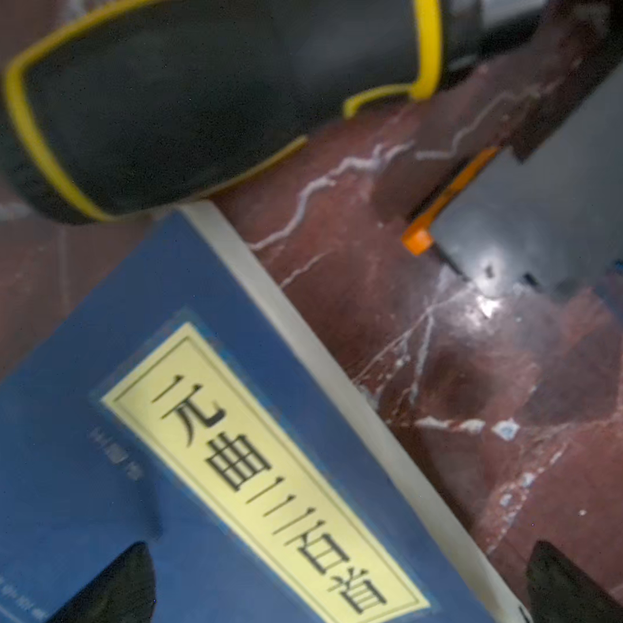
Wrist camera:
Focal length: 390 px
the navy book forward separation from the gripper tips along the approach axis: 0.012 m
gripper centering move for the navy book: 0.038 m left and 0.028 m up
